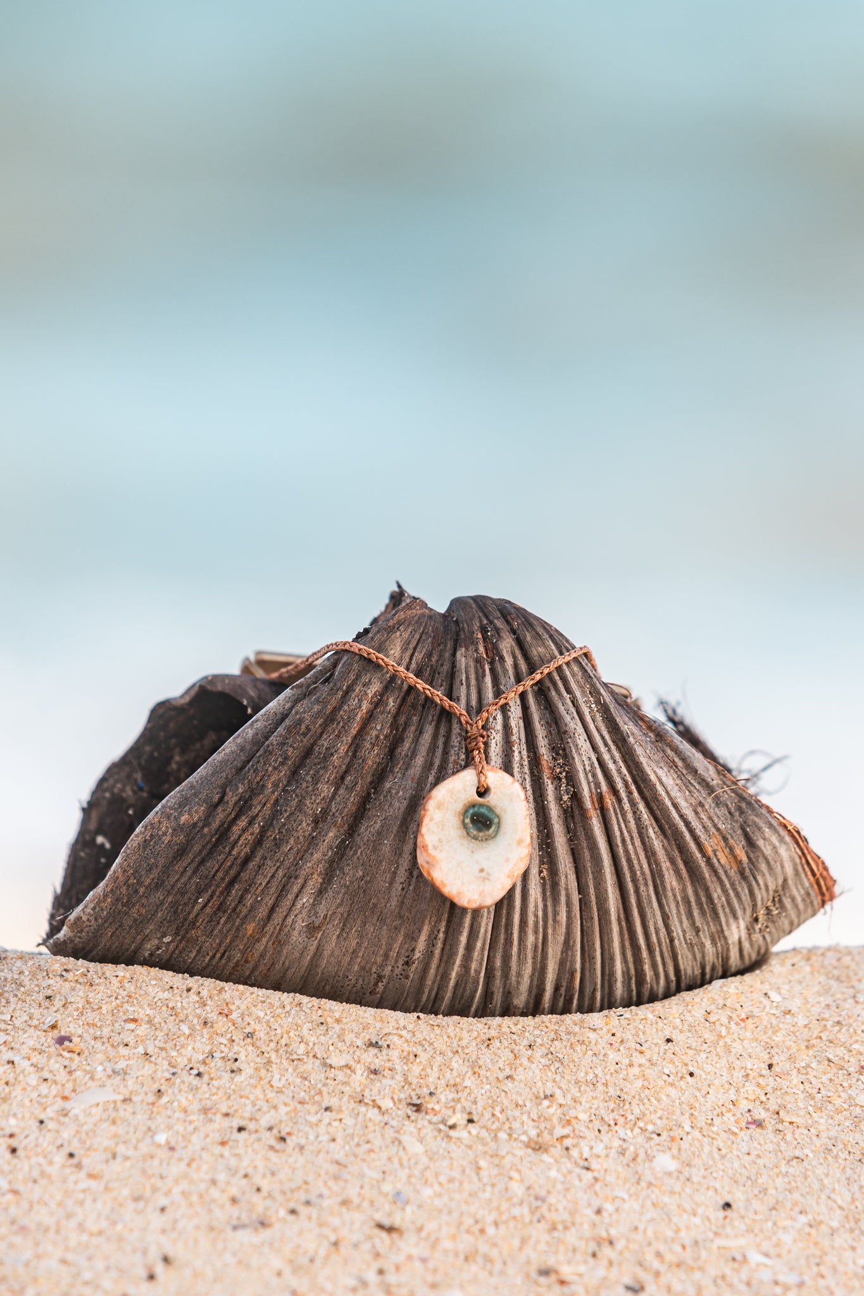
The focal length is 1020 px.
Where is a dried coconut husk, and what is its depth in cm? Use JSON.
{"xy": [352, 828], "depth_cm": 25.8}
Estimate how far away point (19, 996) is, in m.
0.239
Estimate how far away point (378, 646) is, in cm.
28.3
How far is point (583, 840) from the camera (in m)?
0.263
